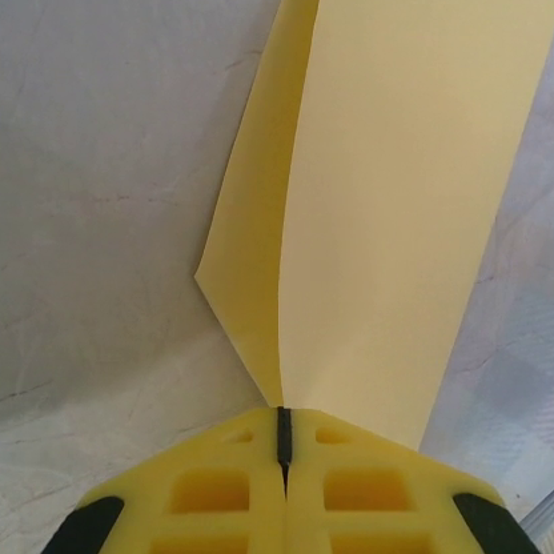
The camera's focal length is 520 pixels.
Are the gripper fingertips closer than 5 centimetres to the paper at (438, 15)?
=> no
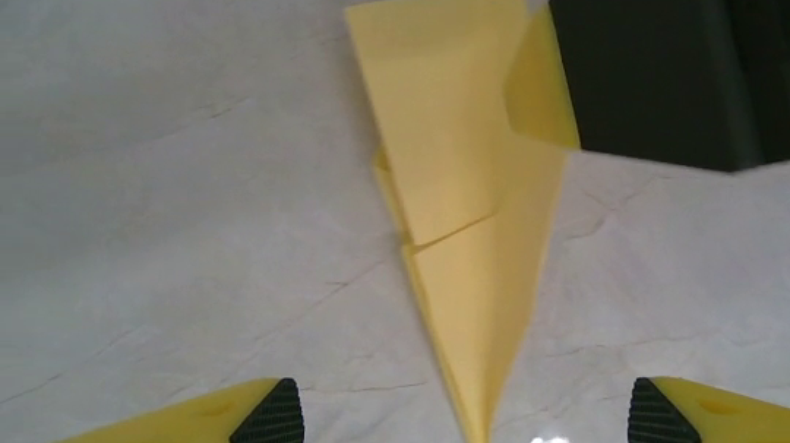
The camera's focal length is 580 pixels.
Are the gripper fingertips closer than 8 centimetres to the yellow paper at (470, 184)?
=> no
